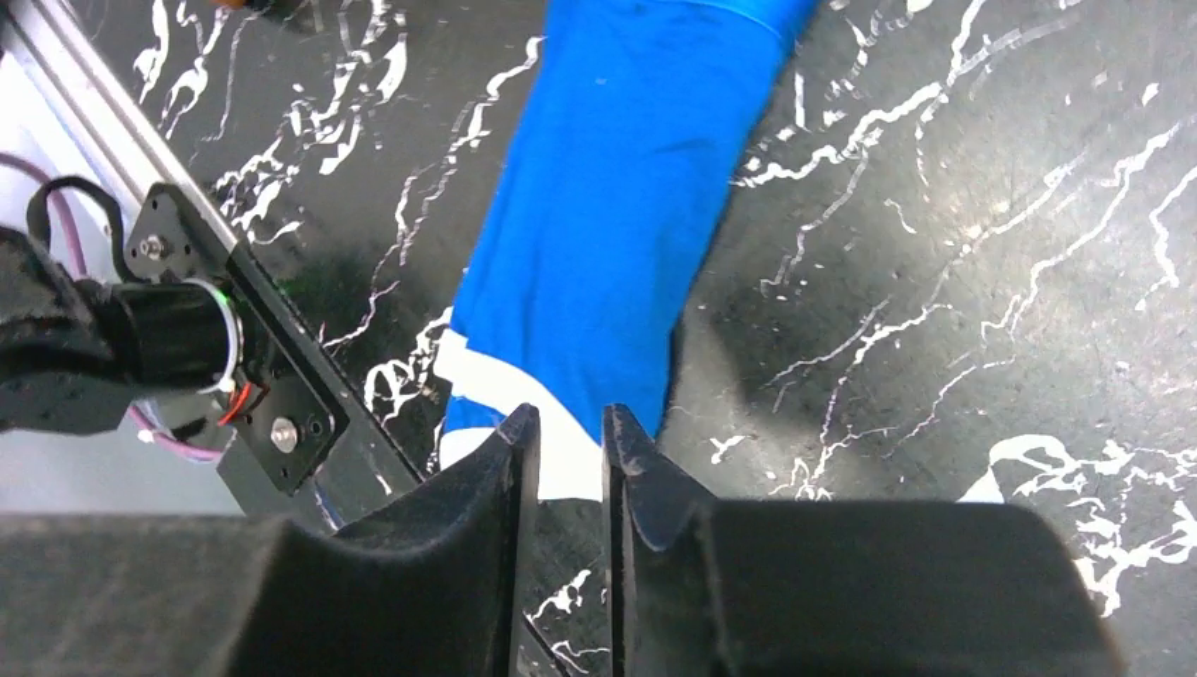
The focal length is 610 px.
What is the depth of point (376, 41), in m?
0.286
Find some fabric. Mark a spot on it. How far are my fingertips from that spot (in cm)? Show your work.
Where the fingertips would meet: at (567, 417), depth ≈ 14.9 cm
Fabric: at (658, 66), depth ≈ 21.0 cm
Ahead = object depth - fingertip depth = 21.0 - 14.9 = 6.1 cm
Right of the fingertips ≈ 2.8 cm
Down from the fingertips ≈ -11.3 cm
Straight-line distance = √(ahead² + right² + down²) = √(6.1² + 2.8² + (-11.3)²) = 13.1 cm
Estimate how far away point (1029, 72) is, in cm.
18.1
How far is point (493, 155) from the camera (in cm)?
26.6
